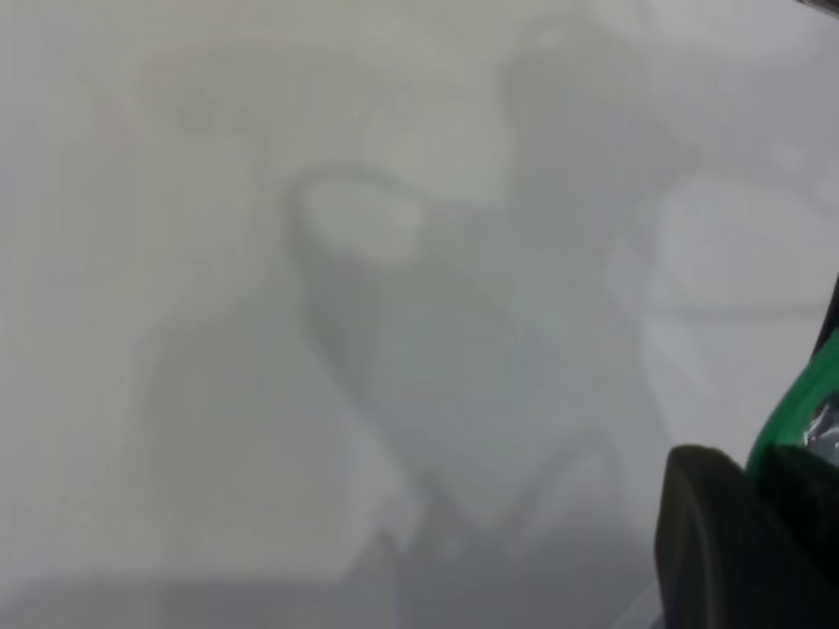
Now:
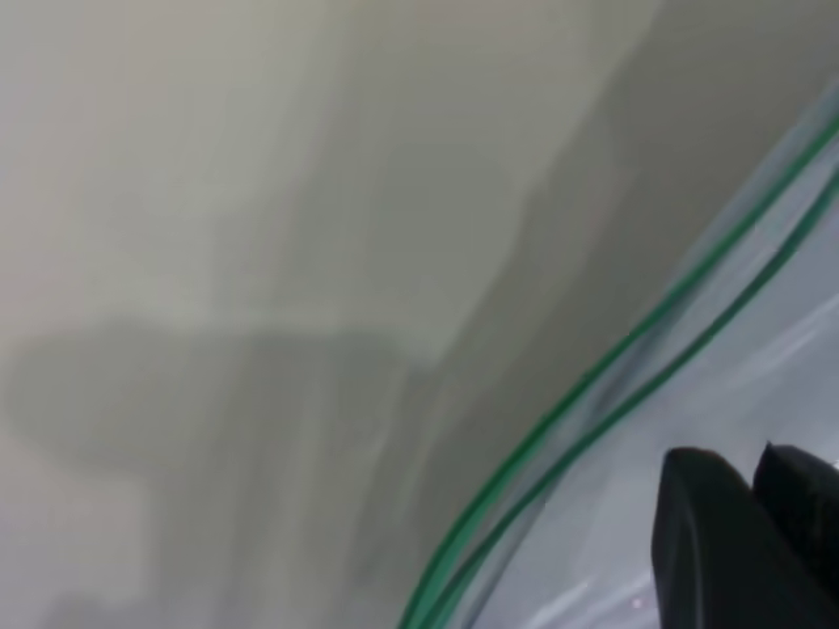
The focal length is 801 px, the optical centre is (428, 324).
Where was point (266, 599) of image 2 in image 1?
out of view
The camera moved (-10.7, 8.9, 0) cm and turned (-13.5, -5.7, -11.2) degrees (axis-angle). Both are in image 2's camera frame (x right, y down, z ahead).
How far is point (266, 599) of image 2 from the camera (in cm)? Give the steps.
Match in image 1: out of view, so can't triangulate
Estimated depth ≈ 19.7 cm
